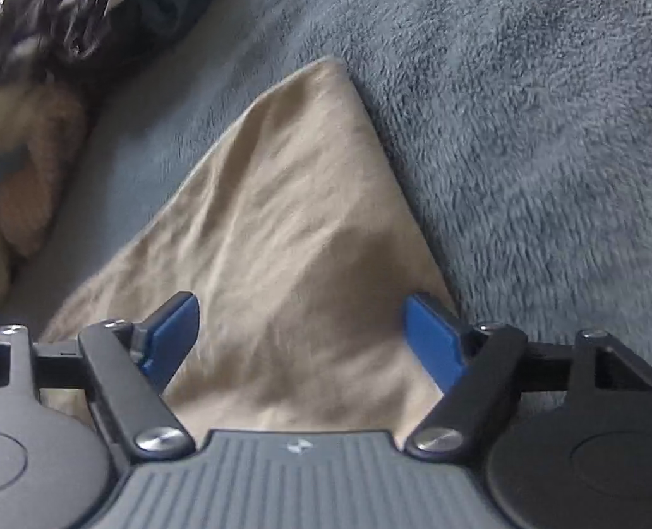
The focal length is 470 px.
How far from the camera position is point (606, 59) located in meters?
0.125

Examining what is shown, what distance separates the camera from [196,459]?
5.4cm

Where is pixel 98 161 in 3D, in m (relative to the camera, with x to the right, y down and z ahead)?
(-0.230, -0.099, 0.428)

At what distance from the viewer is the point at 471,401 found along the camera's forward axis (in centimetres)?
6.7

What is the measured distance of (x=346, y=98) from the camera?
195 millimetres

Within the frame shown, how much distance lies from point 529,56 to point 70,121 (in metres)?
0.453

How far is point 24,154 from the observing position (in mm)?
437

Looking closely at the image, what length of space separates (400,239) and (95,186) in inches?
14.39

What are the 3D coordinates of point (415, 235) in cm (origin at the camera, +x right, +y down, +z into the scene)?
(3.1, -1.0, 16.1)

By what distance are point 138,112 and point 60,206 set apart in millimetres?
191

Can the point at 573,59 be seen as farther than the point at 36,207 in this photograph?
No

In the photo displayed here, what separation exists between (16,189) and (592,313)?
0.565 m

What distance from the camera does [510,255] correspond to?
142mm

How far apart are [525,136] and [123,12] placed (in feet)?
1.179

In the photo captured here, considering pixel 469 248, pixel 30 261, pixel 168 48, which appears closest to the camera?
pixel 469 248

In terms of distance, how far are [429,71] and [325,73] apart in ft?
0.172

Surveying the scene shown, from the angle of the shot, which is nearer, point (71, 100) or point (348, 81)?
point (348, 81)

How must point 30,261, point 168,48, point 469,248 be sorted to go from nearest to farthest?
point 469,248, point 168,48, point 30,261

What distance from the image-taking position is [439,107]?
6.77 inches

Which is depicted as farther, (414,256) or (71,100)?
(71,100)

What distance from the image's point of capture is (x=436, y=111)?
17.2 cm

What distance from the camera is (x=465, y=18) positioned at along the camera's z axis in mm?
169

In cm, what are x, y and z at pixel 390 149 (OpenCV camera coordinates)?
(2.6, -4.6, 18.5)
